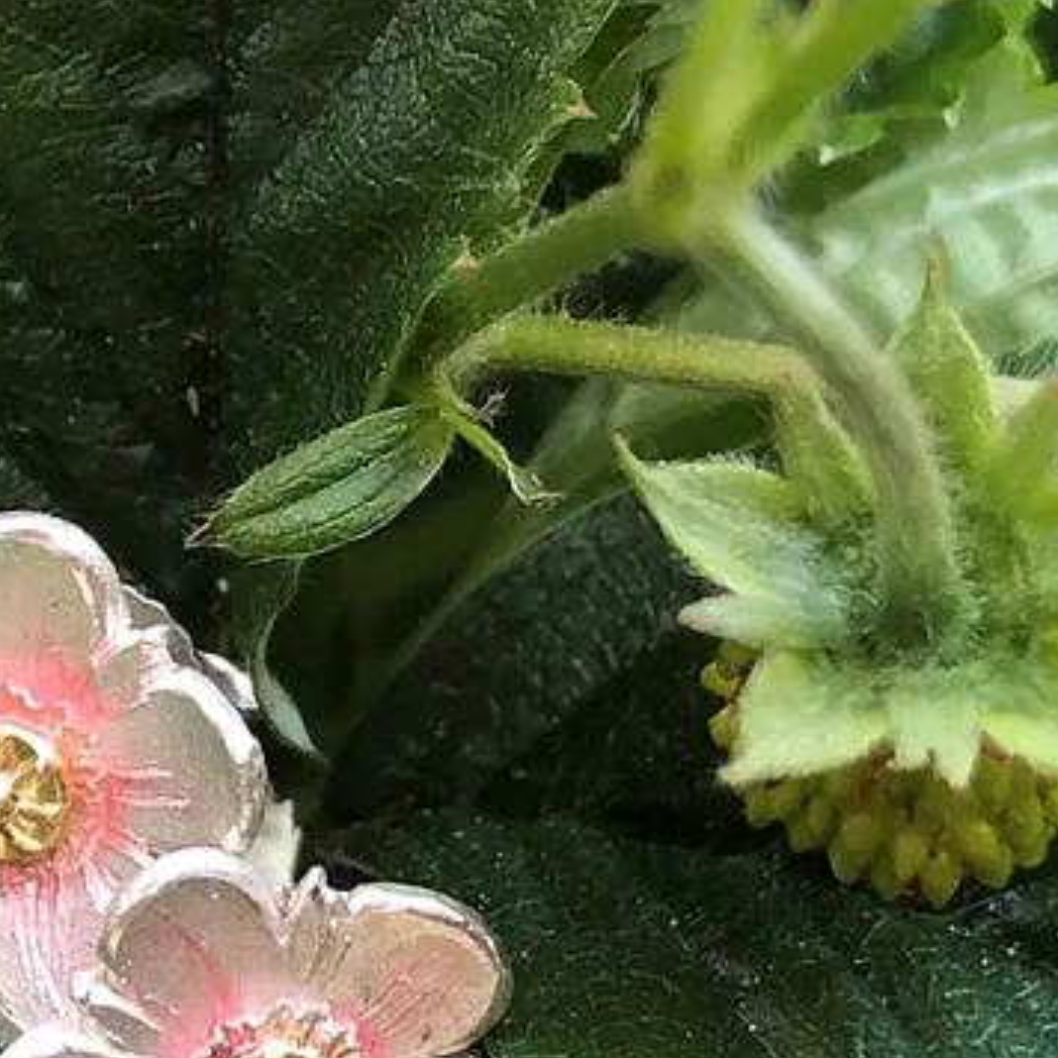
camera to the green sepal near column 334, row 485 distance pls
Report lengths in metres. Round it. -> 0.09 metres
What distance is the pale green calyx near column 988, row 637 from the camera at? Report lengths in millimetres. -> 82 millimetres
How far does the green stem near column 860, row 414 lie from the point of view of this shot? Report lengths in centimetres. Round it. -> 8 centimetres
